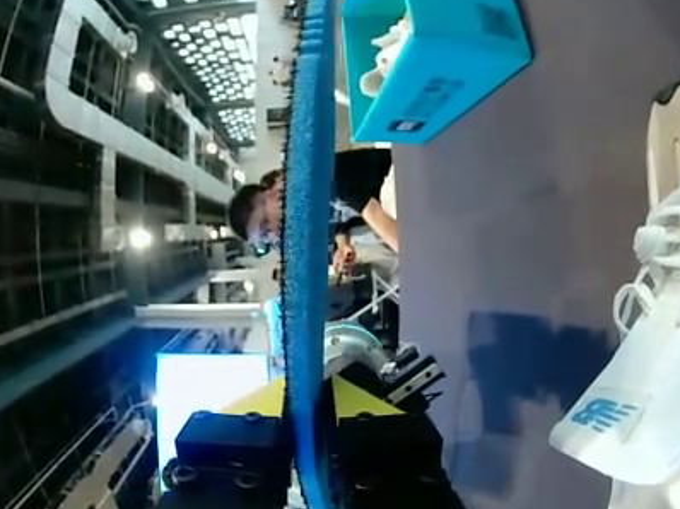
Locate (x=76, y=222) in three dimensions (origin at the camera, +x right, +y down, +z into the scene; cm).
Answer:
(-491.4, -57.0, 539.8)

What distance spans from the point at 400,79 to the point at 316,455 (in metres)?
0.390

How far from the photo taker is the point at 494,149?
41.9cm

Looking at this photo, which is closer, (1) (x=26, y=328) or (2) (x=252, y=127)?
(1) (x=26, y=328)

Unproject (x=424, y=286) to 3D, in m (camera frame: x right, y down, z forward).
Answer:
(0.172, 0.064, 0.715)

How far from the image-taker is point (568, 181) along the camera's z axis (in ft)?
0.954

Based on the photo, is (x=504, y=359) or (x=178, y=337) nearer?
(x=504, y=359)

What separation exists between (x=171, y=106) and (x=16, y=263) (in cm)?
533.2

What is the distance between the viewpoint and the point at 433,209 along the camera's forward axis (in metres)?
0.648

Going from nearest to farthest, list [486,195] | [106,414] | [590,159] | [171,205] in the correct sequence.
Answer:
[590,159] < [486,195] < [106,414] < [171,205]

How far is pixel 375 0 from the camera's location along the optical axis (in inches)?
22.89

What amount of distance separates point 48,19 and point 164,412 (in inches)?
252.79

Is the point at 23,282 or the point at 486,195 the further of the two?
the point at 23,282

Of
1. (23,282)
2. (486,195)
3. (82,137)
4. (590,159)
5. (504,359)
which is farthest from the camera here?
(82,137)

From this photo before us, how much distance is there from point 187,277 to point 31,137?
15.814ft

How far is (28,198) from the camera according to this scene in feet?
13.449

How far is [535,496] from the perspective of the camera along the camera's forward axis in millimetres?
303

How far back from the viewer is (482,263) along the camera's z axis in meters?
0.479

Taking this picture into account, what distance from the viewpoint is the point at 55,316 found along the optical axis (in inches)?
190.39

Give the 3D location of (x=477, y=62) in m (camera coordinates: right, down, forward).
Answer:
(0.150, -0.202, 0.324)

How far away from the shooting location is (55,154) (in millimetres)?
4656

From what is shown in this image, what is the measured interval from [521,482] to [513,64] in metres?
0.484

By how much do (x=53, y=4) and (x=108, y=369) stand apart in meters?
7.168
